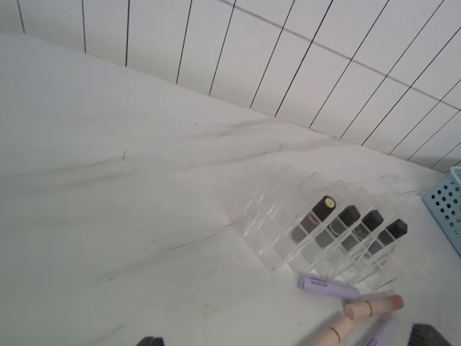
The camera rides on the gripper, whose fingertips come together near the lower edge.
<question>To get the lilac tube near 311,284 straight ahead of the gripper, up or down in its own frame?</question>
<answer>down</answer>
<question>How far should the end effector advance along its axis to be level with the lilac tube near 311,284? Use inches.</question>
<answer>7.6 in</answer>
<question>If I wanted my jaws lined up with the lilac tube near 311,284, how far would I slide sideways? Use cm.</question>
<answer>right 4.9 cm</answer>
